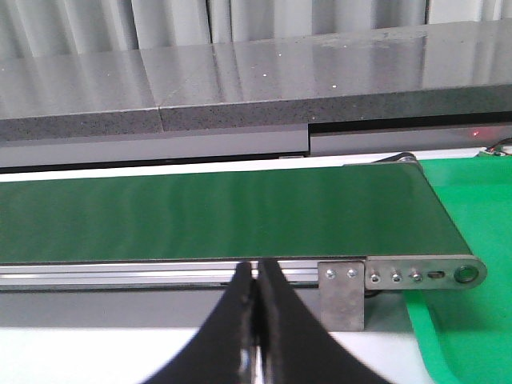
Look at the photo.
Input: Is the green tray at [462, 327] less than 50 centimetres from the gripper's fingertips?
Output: yes
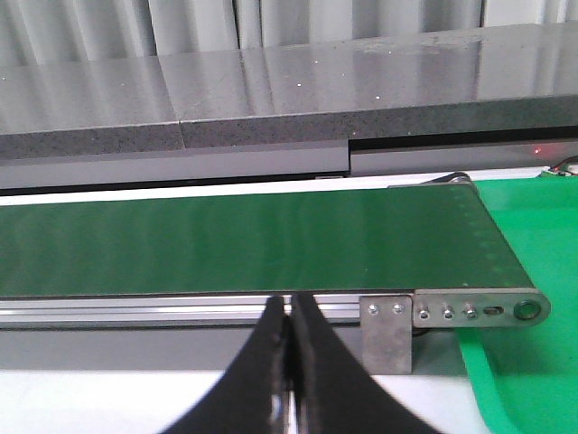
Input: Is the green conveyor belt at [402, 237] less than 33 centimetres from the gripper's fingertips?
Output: yes
